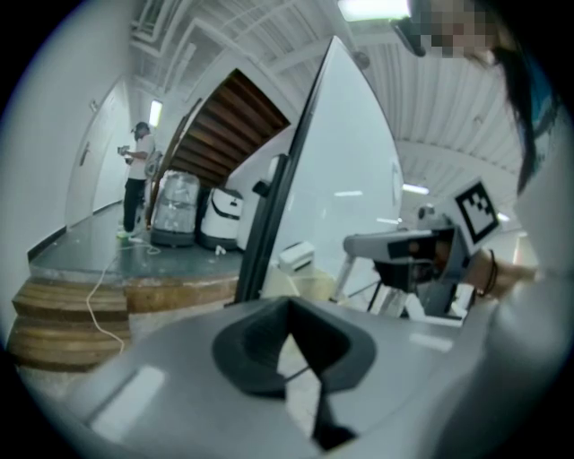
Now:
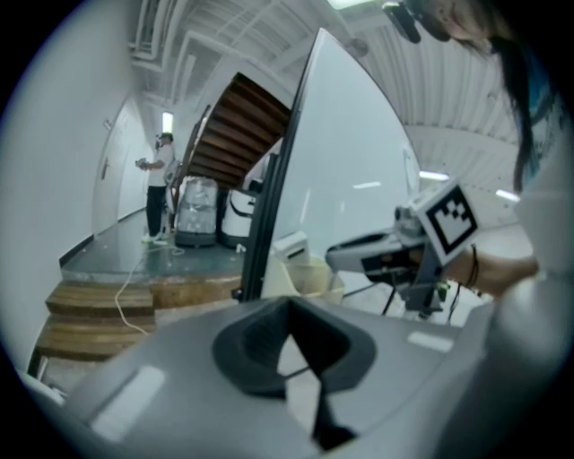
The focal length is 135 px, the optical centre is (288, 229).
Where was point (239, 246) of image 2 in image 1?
[219, 247]
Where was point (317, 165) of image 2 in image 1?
[321, 171]
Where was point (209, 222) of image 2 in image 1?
[188, 221]
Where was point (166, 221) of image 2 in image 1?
[142, 217]
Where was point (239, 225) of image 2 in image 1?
[219, 226]
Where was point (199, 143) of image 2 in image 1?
[185, 137]
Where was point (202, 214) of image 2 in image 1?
[181, 212]
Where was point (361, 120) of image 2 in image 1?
[361, 132]
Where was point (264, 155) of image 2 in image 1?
[250, 155]
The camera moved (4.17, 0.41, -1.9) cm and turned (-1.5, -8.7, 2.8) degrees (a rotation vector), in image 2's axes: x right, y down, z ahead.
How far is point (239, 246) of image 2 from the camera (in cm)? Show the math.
Match in image 1: (219, 247)
Lens distortion: small
Corrected for the turn = (219, 247) rotated by (1.5, 8.7, -2.8) degrees = (244, 245)
Shift in x = 244 - 239 = 5 px, too small to triangulate
Depth by eye ≈ 216.9 cm
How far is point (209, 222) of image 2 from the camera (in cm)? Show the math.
Match in image 1: (188, 221)
Lens distortion: too large to triangulate
Depth by eye ≈ 196.5 cm
